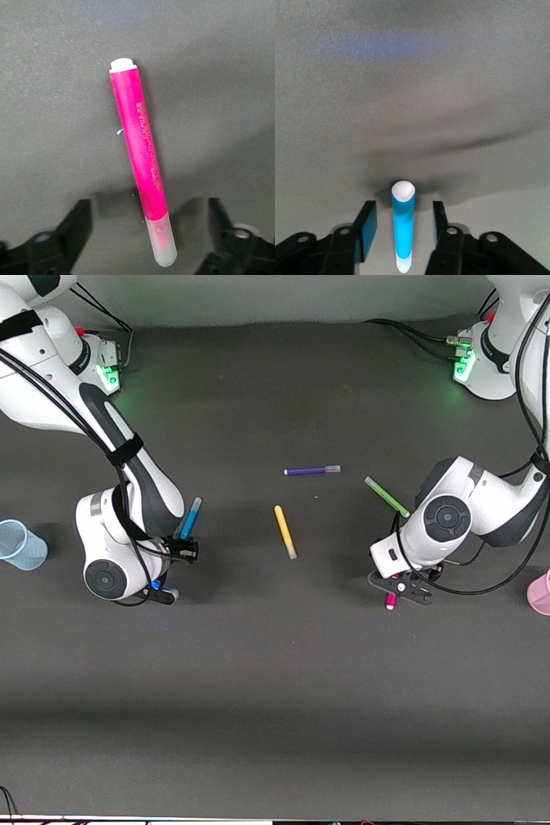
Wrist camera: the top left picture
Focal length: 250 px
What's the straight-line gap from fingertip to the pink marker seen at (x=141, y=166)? around 42mm
